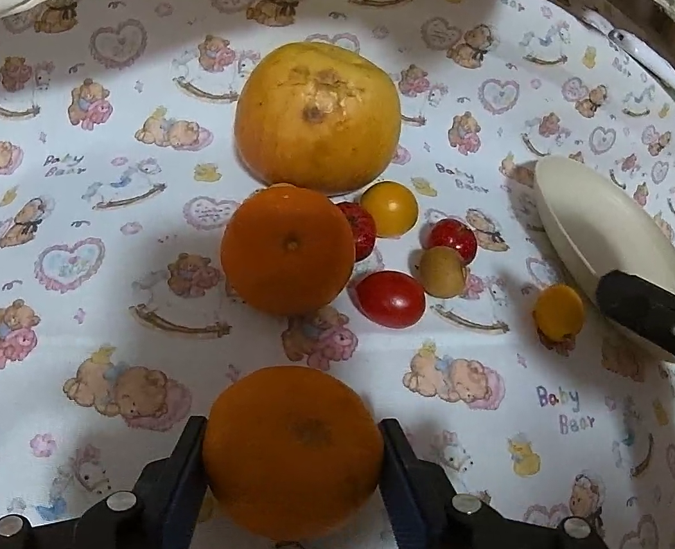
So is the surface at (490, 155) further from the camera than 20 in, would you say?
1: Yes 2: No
2
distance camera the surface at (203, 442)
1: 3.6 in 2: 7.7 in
1
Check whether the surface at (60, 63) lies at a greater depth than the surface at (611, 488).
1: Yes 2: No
1
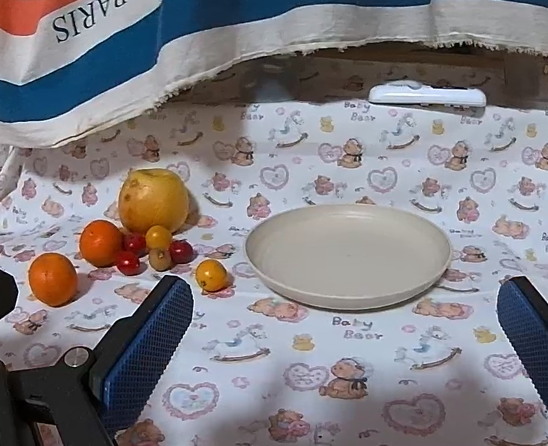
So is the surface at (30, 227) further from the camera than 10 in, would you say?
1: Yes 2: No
1
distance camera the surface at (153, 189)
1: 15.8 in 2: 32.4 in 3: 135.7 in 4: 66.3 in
1
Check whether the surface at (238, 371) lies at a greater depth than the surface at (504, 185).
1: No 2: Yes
1
